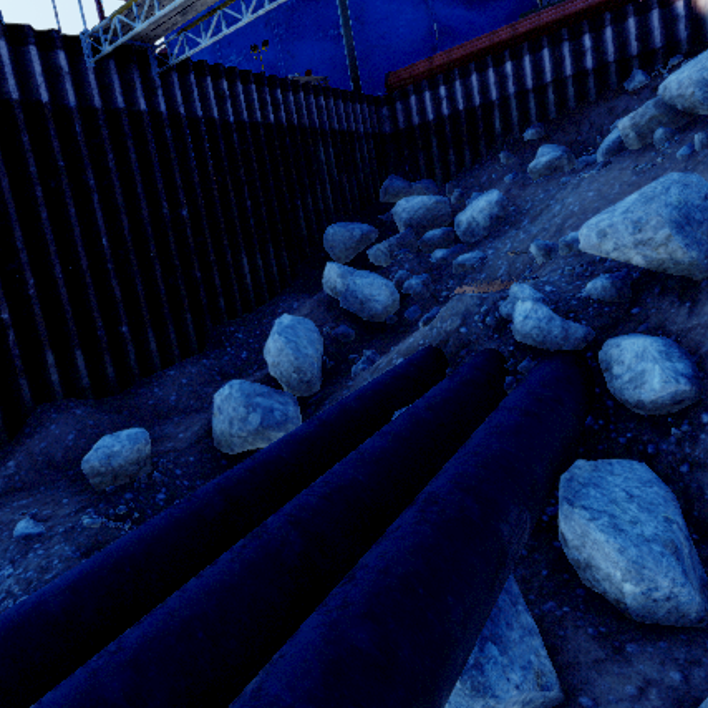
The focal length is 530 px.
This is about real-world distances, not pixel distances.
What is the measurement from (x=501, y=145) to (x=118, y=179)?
11615mm

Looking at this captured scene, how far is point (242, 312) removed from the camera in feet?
39.6

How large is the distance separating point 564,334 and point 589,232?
3.81ft

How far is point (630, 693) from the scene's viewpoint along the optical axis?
339 centimetres

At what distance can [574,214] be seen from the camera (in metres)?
9.97

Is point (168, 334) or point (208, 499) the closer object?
point (208, 499)

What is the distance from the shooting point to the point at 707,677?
136 inches

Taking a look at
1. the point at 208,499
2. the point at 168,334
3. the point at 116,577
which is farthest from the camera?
the point at 168,334

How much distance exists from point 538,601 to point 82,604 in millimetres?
3080

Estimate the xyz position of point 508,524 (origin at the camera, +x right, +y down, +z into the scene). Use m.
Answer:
(0.89, 1.01, 3.40)

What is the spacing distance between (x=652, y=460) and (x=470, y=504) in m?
2.57

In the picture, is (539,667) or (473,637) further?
(539,667)

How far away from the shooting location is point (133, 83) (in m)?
9.43

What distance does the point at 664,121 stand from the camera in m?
10.6

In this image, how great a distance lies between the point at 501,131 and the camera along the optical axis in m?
16.1

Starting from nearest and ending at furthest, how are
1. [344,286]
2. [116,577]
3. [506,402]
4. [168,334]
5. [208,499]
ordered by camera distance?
[116,577]
[208,499]
[506,402]
[168,334]
[344,286]

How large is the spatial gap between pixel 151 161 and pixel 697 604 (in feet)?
33.1

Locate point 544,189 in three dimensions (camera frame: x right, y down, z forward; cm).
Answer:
(423, -377, 1249)

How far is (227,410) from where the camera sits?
734 centimetres

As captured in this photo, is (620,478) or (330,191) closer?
(620,478)

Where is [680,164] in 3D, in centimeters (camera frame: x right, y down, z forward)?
(506, -301, 892)

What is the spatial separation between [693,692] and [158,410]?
7575 mm

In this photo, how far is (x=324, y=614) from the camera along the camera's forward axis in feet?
8.30
